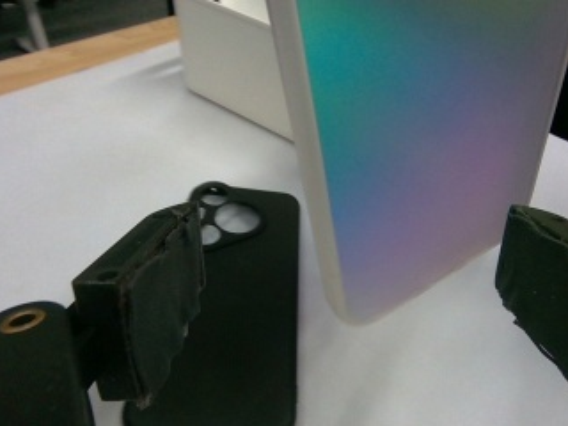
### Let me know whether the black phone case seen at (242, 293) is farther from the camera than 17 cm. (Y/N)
Y.

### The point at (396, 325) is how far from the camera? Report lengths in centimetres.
The point at (396, 325) sits about 22.6 cm away.

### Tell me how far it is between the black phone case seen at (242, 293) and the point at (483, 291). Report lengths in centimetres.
Somewhere around 16.1 cm.

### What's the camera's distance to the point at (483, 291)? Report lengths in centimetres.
Close to 25.0 cm.

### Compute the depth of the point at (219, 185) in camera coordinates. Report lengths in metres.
It's about 0.277 m away.

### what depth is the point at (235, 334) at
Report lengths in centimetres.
Looks like 20.2 cm.

